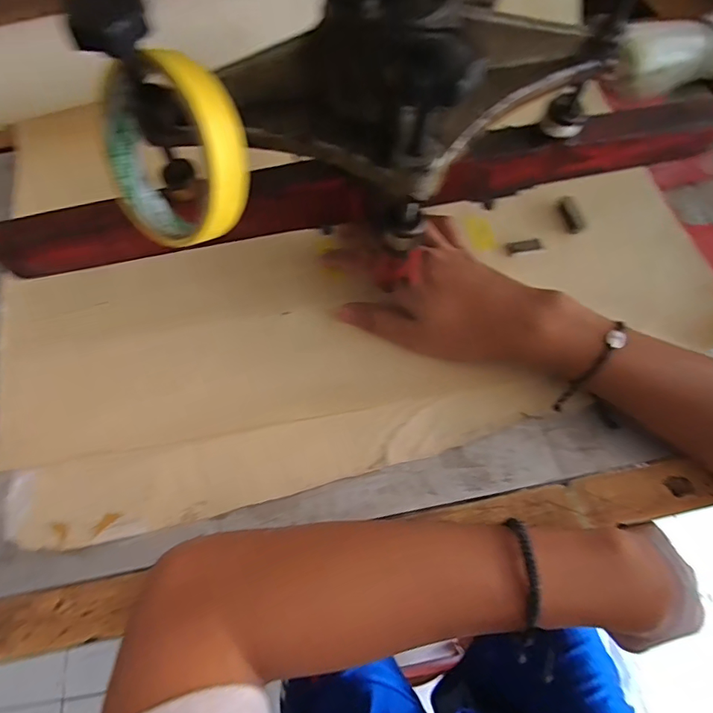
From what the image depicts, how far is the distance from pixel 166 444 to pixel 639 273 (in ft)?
1.277

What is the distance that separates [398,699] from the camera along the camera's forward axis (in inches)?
17.82

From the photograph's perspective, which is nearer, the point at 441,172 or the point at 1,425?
the point at 441,172

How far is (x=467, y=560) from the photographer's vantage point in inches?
9.33

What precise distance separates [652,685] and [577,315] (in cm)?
136.3

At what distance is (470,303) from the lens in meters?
0.304

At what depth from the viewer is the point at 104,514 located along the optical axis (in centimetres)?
27.9

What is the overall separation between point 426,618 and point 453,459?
0.104 m

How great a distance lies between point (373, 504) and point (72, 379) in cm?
23.8

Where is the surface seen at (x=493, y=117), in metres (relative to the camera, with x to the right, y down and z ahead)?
(0.069, -0.121, 0.238)

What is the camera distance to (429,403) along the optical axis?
316 mm

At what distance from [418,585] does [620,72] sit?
0.505 m

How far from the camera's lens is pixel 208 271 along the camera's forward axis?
14.21 inches

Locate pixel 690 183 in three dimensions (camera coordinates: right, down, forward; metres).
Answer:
(0.298, -0.154, 0.422)

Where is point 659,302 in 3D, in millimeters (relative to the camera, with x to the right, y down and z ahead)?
(238, -41, 366)

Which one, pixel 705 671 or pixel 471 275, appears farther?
pixel 705 671

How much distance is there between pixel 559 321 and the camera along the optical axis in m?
0.289

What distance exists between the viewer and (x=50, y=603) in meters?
0.257

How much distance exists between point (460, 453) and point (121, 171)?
27.1cm

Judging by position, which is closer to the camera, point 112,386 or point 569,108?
point 569,108

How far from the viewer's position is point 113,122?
24.7 centimetres

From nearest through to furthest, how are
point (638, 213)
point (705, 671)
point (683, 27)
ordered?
point (638, 213) < point (683, 27) < point (705, 671)

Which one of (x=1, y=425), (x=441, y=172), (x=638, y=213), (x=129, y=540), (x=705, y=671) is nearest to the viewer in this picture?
(x=441, y=172)
